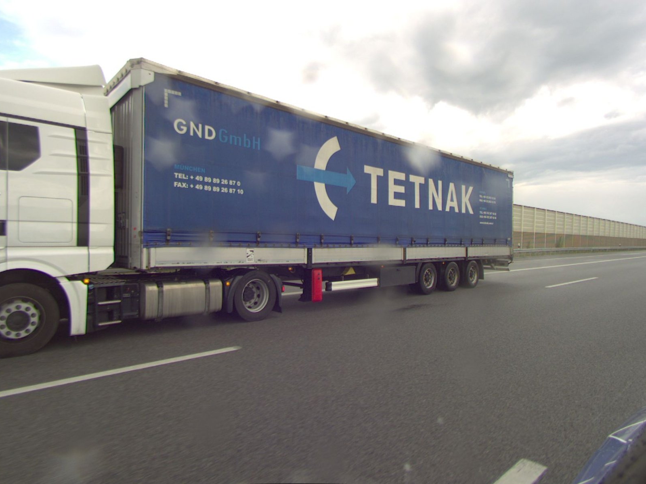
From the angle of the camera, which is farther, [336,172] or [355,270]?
[355,270]

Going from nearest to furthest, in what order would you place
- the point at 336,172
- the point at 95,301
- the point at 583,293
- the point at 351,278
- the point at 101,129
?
1. the point at 101,129
2. the point at 95,301
3. the point at 336,172
4. the point at 351,278
5. the point at 583,293

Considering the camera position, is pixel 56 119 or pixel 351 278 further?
pixel 351 278

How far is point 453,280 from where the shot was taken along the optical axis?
12202mm

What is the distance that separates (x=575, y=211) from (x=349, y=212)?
2557 inches

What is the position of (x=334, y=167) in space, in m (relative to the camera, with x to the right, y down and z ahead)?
(0.25, -1.56, 8.69)

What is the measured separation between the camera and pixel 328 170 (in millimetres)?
8556

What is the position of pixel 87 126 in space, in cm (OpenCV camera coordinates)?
(-327, -154, 538)

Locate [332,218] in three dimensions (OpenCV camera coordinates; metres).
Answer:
(0.20, -0.48, 8.60)

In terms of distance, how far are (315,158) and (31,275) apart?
17.5ft

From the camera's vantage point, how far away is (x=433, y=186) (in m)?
11.4

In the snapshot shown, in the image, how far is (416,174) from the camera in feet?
35.5

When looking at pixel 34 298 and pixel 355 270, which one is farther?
pixel 355 270

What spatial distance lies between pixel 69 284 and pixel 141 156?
2.05 meters

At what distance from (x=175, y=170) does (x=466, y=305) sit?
681 cm

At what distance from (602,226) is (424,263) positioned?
78.0 metres

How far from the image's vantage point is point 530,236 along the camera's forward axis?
49.9 metres

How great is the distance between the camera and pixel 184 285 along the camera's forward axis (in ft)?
21.0

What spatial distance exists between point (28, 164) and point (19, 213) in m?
0.61

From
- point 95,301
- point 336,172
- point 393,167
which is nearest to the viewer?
point 95,301

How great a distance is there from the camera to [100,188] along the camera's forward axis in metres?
5.53

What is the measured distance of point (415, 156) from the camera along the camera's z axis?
10.7 m

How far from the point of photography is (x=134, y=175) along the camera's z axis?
19.2 ft
